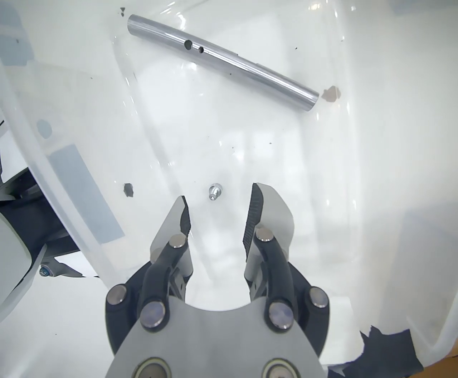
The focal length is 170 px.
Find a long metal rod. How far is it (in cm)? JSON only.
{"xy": [221, 61], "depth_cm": 12.7}
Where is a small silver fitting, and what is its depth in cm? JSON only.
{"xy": [214, 190], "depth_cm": 17.5}
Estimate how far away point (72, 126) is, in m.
0.168
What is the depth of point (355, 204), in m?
0.164
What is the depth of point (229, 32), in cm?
12.7
